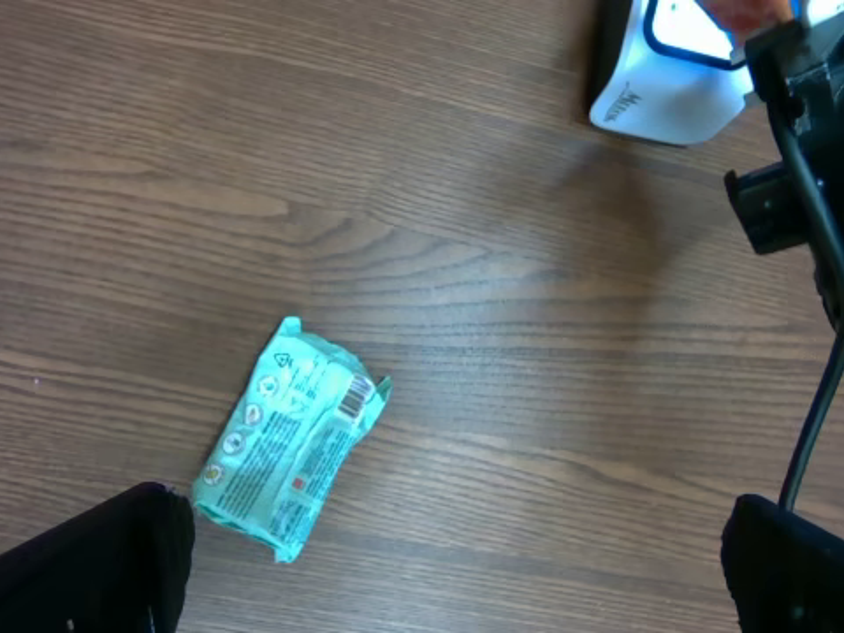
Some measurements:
real length of the teal packet at [306, 412]	4.5 inches.
distance camera to the teal packet at [306, 412]	13.1 inches.
width (the teal packet at [306, 412])	2.7 inches.
